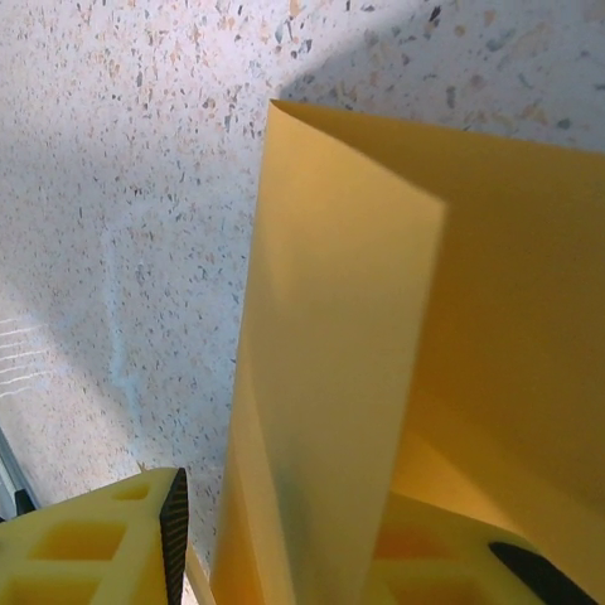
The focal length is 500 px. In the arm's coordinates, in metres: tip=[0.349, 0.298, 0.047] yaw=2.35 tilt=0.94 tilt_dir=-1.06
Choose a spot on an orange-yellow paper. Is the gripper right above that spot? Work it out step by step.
Orange-yellow paper: pixel (436, 333)
Spot straight below the gripper: (257, 481)
Gap right in the picture ≈ 0.020 m
Gap up in the picture ≈ 0.030 m
Picture right, in the arm's axes = (cos(yaw), sin(yaw)) = (cos(2.35), sin(2.35)) = (-0.703, 0.711)
Picture up, in the arm's axes = (-sin(yaw), cos(yaw)) = (-0.711, -0.703)
Move = gap right * picture right + gap up * picture up = 0.020 * (-0.703, 0.711) + 0.030 * (-0.711, -0.703) = (-0.035, -0.007) m
Target = tip + move = (0.349, 0.298) + (-0.035, -0.007) = (0.314, 0.291) m
Length of the move = sqrt((-0.035)^2 + (-0.007)^2) = 0.036 m
Lined up (within 0.02 m)? 0.036 >= 0.02, so no
